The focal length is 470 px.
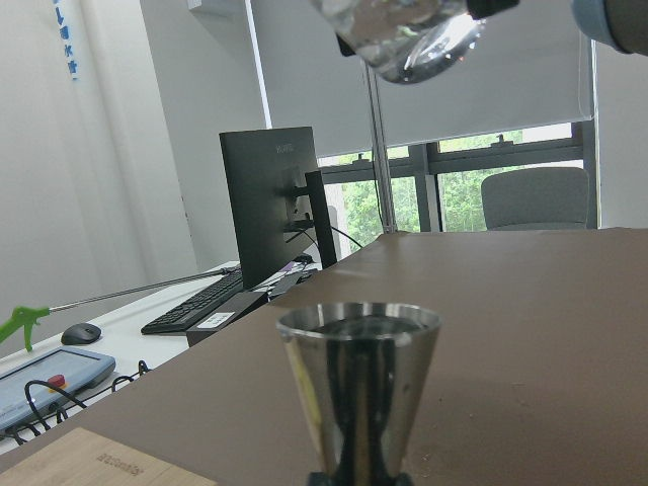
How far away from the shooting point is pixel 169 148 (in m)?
2.35

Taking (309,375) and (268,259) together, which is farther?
(268,259)

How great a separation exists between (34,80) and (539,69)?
2525mm

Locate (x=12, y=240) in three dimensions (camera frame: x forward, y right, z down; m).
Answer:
(2.368, -1.574, -0.026)

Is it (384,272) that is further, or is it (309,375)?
(384,272)

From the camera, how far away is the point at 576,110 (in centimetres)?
208.2

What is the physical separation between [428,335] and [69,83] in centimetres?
303.5

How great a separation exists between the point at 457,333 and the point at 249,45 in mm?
2640

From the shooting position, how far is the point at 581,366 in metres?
0.56

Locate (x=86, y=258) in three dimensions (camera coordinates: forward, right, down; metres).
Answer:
(2.698, -1.365, 0.075)

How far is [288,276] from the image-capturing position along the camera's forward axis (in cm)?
130.4

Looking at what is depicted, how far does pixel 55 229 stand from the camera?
2.55 metres

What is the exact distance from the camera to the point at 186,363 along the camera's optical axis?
0.73m

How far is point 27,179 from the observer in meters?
2.44

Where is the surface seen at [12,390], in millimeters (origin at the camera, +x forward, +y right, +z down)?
(907, -604, 280)

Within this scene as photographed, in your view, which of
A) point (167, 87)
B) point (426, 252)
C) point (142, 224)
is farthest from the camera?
point (142, 224)

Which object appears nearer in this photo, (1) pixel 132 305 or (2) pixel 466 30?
(2) pixel 466 30

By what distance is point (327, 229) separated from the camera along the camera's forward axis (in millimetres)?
1170

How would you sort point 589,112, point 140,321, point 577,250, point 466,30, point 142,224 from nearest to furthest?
point 466,30 → point 577,250 → point 140,321 → point 589,112 → point 142,224

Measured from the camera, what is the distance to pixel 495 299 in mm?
798

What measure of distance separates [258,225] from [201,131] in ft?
5.60

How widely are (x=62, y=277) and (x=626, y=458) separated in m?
2.76

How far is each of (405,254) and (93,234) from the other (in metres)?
2.16
